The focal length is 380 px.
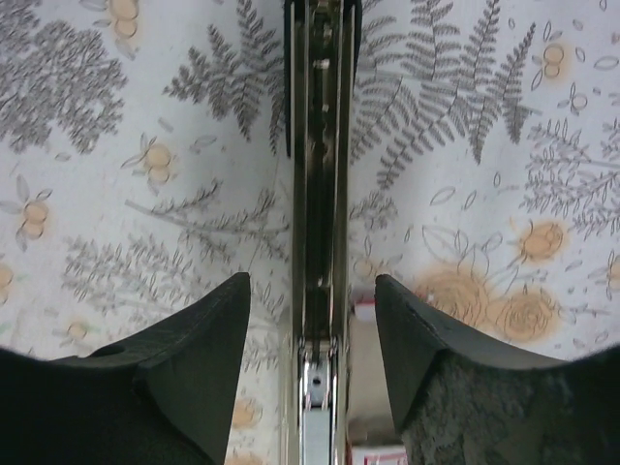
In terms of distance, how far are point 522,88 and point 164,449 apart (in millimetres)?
186

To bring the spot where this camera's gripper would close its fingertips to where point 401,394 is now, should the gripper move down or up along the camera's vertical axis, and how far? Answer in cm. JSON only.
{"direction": "down", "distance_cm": 2.4}

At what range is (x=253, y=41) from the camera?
0.512 ft

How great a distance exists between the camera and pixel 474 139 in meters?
0.169

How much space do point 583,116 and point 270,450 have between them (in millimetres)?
225

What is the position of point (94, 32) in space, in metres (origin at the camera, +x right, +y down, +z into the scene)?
(-0.089, -0.083, 0.152)

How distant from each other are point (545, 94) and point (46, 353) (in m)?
0.263

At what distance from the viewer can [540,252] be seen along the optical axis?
0.183 m

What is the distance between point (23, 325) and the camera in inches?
7.03

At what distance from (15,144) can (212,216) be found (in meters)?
0.088

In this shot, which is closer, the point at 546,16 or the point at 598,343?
the point at 546,16

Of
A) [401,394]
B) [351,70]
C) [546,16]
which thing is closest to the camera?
[401,394]

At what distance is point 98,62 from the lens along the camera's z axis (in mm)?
155

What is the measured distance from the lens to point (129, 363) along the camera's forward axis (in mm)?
60

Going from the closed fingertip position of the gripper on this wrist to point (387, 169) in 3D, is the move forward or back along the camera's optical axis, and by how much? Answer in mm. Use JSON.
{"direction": "forward", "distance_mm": 21}

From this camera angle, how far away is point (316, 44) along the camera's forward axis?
0.437 feet

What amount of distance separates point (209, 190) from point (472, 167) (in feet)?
0.391

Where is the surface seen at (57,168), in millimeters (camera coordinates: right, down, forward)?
(-111, -30, 163)

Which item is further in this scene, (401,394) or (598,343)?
(598,343)

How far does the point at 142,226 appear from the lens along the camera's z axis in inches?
6.73

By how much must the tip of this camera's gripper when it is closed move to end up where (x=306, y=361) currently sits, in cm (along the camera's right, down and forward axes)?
(-0.2, 3.4, 0.9)

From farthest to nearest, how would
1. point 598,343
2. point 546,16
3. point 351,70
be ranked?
1. point 598,343
2. point 546,16
3. point 351,70

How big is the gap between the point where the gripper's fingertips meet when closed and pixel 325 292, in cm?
0.8

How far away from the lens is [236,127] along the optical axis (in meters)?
0.164

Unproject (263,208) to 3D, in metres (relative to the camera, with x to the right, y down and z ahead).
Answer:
(-0.022, -0.013, 0.172)

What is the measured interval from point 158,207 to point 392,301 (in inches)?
4.48

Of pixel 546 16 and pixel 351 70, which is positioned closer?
pixel 351 70
